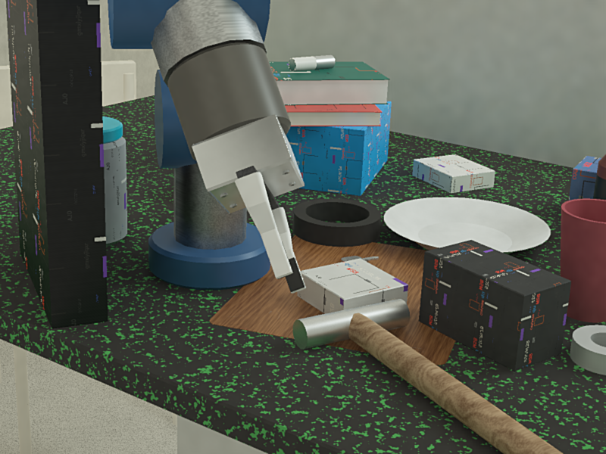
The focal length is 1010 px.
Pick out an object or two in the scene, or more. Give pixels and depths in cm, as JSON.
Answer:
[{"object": "battery", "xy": [311, 63], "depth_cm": 136.8}, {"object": "hammer", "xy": [418, 371], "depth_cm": 82.1}]

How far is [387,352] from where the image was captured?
855mm

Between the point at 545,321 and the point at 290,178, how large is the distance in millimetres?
315

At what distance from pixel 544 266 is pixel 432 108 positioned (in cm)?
55.1

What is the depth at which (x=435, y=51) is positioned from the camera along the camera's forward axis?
5.184 feet

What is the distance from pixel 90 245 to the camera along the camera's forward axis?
0.903 m

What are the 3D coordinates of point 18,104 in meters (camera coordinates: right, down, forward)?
(-0.276, -0.120, 0.980)

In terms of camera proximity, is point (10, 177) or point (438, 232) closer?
point (438, 232)

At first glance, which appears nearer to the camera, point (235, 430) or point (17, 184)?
point (235, 430)

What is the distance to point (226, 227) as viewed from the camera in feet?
3.344

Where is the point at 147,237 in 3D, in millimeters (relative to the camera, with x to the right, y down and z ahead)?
(-177, 12, 1146)

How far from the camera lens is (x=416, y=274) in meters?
1.075

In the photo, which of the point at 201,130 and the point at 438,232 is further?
the point at 438,232

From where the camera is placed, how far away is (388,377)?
0.855 meters

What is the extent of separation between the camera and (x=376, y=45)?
1639 mm

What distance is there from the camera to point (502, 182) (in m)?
1.411

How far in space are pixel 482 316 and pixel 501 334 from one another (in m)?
0.024

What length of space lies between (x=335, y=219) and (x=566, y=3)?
506 millimetres
